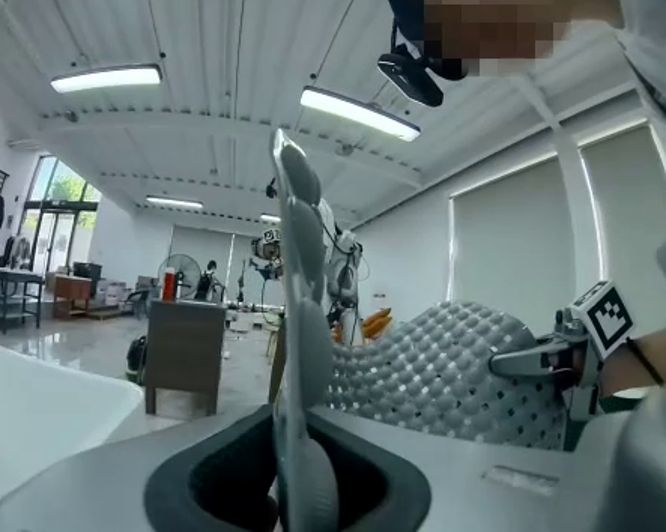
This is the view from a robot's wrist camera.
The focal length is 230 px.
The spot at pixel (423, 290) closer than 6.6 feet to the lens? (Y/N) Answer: N
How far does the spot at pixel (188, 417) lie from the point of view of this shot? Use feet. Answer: 3.5
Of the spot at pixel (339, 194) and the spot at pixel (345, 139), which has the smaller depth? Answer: spot at pixel (345, 139)
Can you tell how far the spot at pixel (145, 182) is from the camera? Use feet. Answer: 11.3
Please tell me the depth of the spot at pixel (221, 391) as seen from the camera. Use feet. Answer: 5.2
